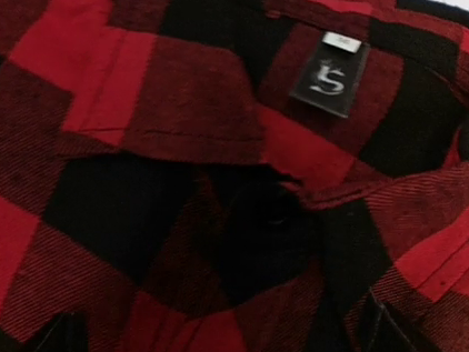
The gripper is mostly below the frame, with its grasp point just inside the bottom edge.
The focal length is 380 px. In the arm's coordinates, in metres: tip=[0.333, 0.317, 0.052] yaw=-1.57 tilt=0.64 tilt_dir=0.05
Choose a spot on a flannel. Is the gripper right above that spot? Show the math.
Flannel: at (101, 154)
Where the gripper would land: (214, 327)
Offset right in the image ≈ -0.030 m
Offset up in the image ≈ 0.049 m
Image right, in the arm's axes = (cos(yaw), sin(yaw)) = (cos(-1.57), sin(-1.57)) = (0.001, -1.000)
Image up, in the arm's axes = (-sin(yaw), cos(yaw)) = (1.000, 0.001)
Move = offset right × image right + offset up × image up = -0.030 × (0.001, -1.000) + 0.049 × (1.000, 0.001) = (0.049, 0.030) m
Goal = tip + move = (0.333, 0.317) + (0.049, 0.030) = (0.382, 0.347) m
Length of the move = √(0.049² + 0.030²) = 0.057 m
Lined up (within 0.02 m)? 0.057 ≥ 0.02, so no
